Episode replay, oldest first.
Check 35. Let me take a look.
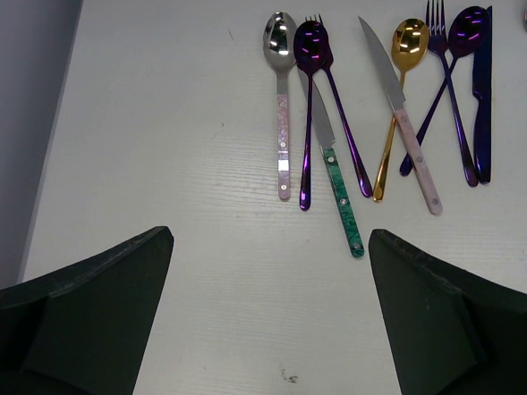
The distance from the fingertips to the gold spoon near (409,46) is 31.6 cm.
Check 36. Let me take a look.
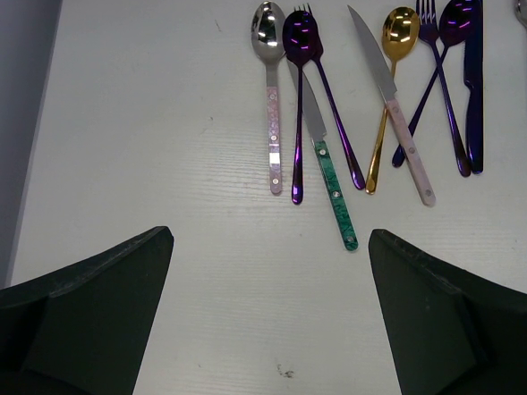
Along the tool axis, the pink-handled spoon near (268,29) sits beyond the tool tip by 29.0 cm.
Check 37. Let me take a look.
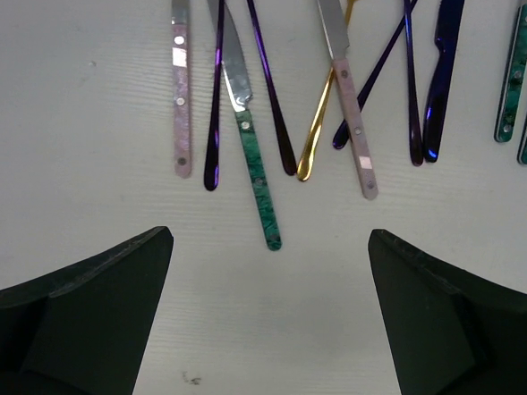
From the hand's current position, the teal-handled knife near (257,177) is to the left.
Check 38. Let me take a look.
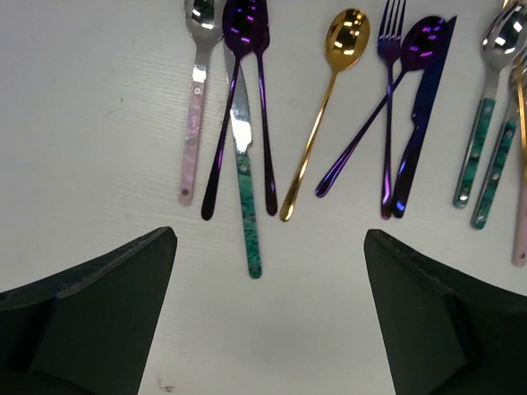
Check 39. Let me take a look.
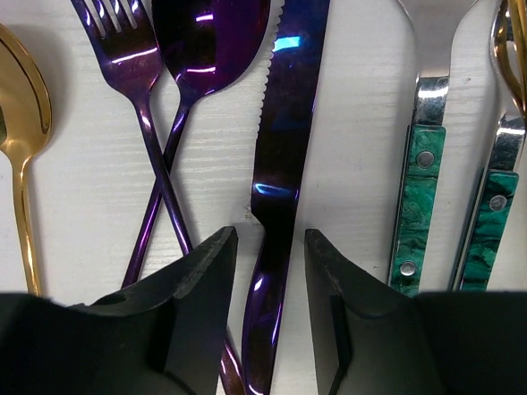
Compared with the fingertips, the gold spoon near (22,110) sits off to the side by 8.7 cm to the left.
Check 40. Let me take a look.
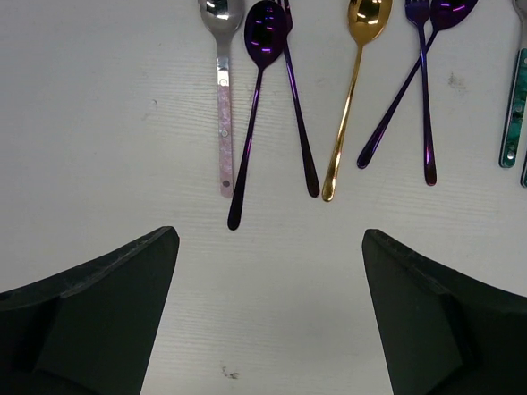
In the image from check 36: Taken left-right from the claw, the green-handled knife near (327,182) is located 4.9 cm to the right.
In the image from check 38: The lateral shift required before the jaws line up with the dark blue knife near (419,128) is 14.0 cm to the right.
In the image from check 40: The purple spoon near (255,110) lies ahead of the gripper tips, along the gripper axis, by 18.6 cm.
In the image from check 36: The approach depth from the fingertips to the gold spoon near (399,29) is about 28.5 cm.
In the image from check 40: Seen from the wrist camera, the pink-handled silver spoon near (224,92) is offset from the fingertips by 4.9 cm to the left.
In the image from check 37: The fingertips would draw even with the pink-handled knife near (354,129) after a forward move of 14.0 cm.
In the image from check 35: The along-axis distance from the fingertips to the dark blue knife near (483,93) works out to 24.2 cm.
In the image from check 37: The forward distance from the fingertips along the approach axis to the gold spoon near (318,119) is 14.8 cm.
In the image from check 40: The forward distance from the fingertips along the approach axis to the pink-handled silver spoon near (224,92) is 19.4 cm.
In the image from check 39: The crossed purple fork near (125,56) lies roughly 8.7 cm from the fingertips.
